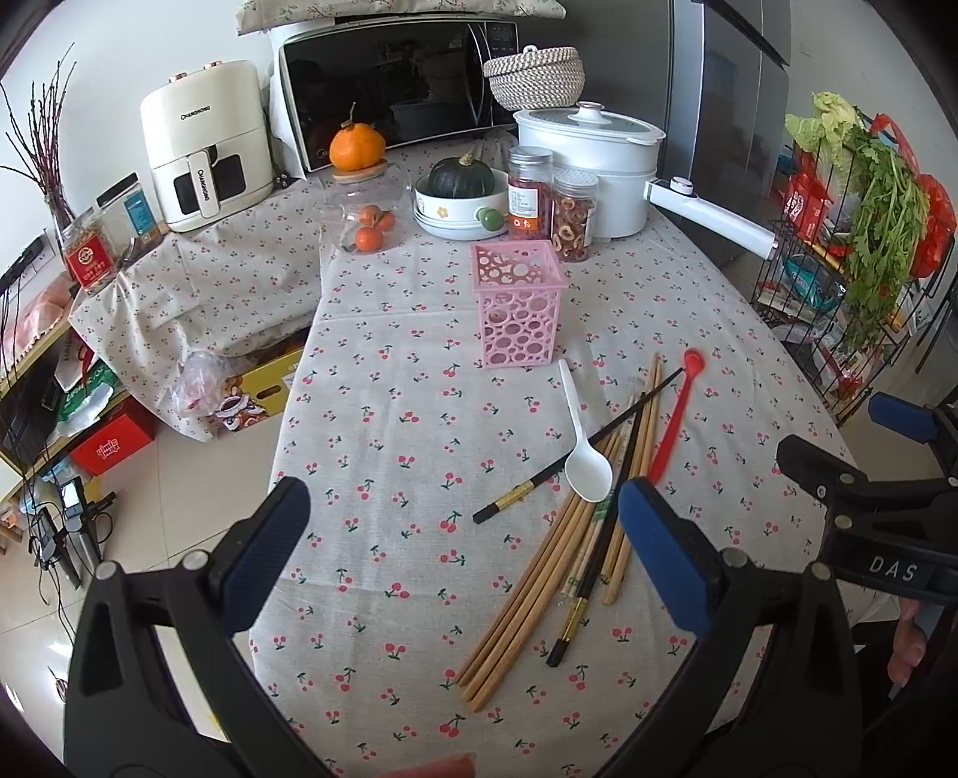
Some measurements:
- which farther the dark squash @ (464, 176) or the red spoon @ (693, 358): the dark squash
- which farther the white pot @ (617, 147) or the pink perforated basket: the white pot
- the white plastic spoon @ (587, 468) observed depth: 268 mm
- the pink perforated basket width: 68 mm
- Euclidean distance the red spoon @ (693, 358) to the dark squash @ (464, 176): 385 mm
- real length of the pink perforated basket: 118 mm
